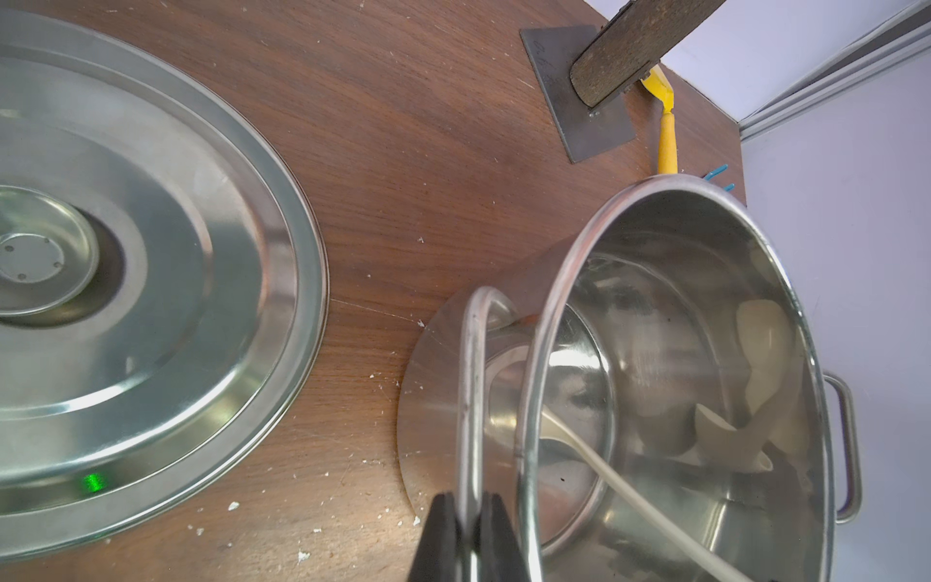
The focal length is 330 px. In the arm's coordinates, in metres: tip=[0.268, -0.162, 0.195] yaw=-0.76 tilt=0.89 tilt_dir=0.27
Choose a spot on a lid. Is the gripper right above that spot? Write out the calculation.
Lid: pixel (282, 212)
Going straight down, the gripper lands at: (339, 434)
Error right in the picture ≈ -0.055 m
Error up in the picture ≈ 0.142 m
Picture right, in the arm's axes = (cos(yaw), sin(yaw)) = (cos(-0.76), sin(-0.76)) = (0.725, -0.689)
Picture up, in the arm's axes = (-sin(yaw), cos(yaw)) = (0.689, 0.725)
Move = error right × picture right + error up × picture up = -0.055 × (0.725, -0.689) + 0.142 × (0.689, 0.725) = (0.058, 0.141) m
Target = tip + move = (0.268, -0.162) + (0.058, 0.141) = (0.326, -0.021) m
Length of the move = √(0.058² + 0.141²) = 0.152 m
Lined up (within 0.02 m)? 0.152 ≥ 0.02, so no
